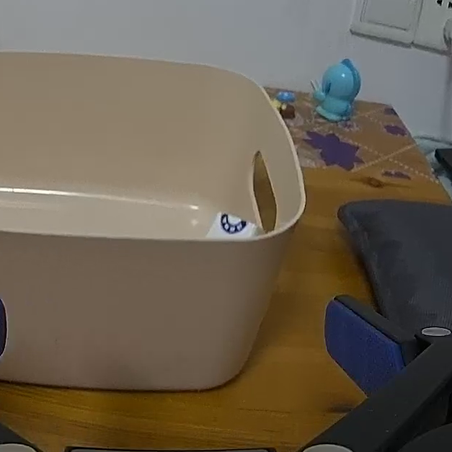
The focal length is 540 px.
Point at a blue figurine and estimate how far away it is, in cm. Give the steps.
Location: (334, 98)
Opposite edges: (326, 118), (346, 58)
Span in pixels = √((346 − 326)² + (118 − 58)²) = 63 px
Physical span ≈ 7.4 cm
Depth = focal length × physical span / span in pixels = 540 × 7.4 / 63 = 63.4 cm
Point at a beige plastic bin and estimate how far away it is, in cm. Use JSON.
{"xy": [65, 186], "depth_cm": 42.4}
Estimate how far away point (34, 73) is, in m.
0.38
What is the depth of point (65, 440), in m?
0.25
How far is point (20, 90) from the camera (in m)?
0.39
